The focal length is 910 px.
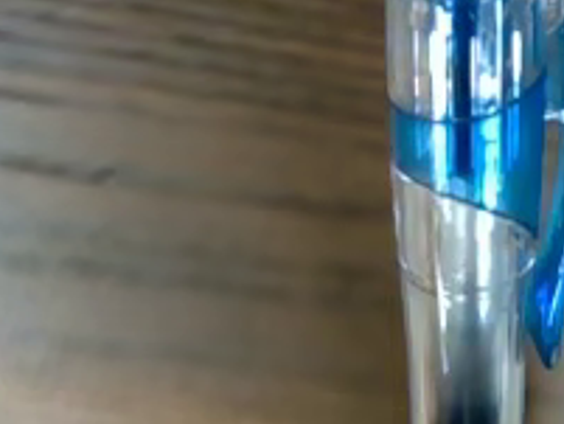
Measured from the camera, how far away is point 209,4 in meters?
0.082

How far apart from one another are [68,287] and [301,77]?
0.036 metres

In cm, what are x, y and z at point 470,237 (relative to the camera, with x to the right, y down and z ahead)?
(1.3, 0.2, 6.4)

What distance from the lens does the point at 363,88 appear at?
0.082 metres

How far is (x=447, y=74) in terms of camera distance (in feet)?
0.190

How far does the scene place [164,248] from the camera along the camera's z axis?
97mm

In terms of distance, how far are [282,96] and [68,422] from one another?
0.050 meters

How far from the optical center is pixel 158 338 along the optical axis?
103 mm

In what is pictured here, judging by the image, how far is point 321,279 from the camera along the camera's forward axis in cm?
9.4

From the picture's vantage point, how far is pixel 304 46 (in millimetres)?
82

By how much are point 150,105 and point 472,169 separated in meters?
0.038

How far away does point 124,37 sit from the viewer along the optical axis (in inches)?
3.36

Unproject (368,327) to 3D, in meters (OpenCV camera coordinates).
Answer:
(0.009, 0.012, 0.096)

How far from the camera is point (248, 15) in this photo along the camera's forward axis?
8.1 centimetres

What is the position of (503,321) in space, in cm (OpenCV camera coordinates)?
(1.7, 0.8, 6.8)

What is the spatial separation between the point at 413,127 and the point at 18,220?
0.051m
